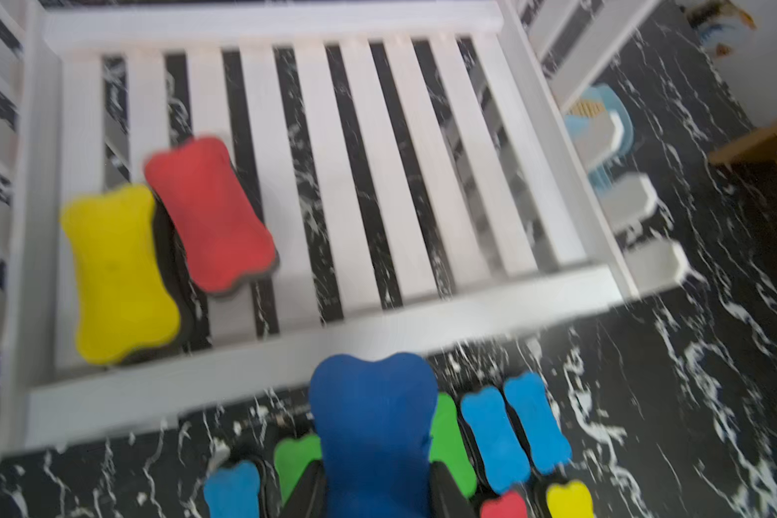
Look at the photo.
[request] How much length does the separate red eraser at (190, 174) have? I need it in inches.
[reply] About 2.7 inches, I think.
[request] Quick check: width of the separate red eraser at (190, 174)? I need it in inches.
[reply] Roughly 1.3 inches.
